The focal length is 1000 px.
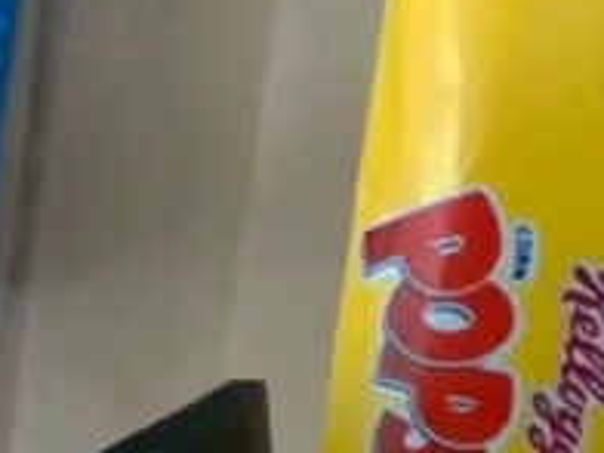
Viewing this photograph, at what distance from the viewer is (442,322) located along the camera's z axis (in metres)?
0.08

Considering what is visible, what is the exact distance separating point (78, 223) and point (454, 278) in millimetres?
153

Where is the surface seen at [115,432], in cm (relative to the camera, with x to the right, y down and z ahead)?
(-3.8, 4.4, 21.9)

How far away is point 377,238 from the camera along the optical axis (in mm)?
82

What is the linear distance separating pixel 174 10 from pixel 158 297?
59 millimetres

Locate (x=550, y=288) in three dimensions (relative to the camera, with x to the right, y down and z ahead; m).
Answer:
(0.019, 0.005, 0.076)

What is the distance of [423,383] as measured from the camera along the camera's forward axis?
7.9 cm

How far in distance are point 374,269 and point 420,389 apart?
0.035ft

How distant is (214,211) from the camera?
0.698 feet

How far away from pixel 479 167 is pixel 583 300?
0.01 m

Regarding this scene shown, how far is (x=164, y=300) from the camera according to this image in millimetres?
216

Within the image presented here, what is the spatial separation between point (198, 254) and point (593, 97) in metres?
0.15

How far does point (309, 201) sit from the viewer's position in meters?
0.21

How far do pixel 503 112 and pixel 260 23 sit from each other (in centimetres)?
13.8

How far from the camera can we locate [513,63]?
0.253 feet

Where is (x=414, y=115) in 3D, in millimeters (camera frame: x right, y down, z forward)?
(9, -9, 80)

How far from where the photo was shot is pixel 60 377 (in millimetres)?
222

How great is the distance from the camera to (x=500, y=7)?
0.255 feet
